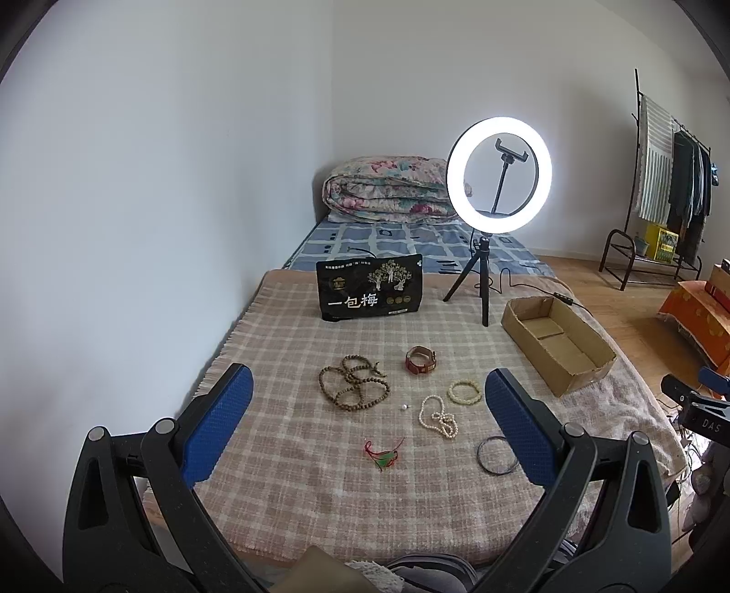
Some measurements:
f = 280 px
Prompt: Could you tell me how far apart the plaid blanket at (x=295, y=480) and the cardboard box at (x=566, y=351) really are? (Unit: centimetres)
Response: 59.2 cm.

Prompt: How long is the black snack bag at (x=358, y=287) in reality? (Unit: centimetres)
Response: 23.5 cm.

Prompt: For my depth test, please say which of the plaid blanket at (x=295, y=480) and the cardboard box at (x=566, y=351) is the farther object.
Response: The cardboard box.

